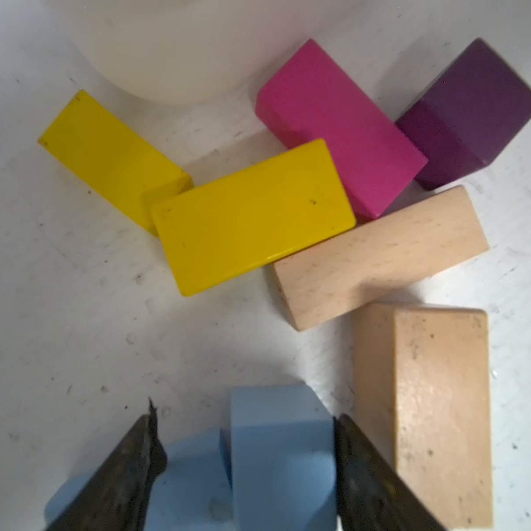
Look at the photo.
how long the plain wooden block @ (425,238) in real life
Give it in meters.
0.075 m or so.

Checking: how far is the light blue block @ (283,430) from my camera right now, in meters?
Depth: 0.083 m.

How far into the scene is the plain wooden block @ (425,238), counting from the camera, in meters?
It's 0.105 m away.

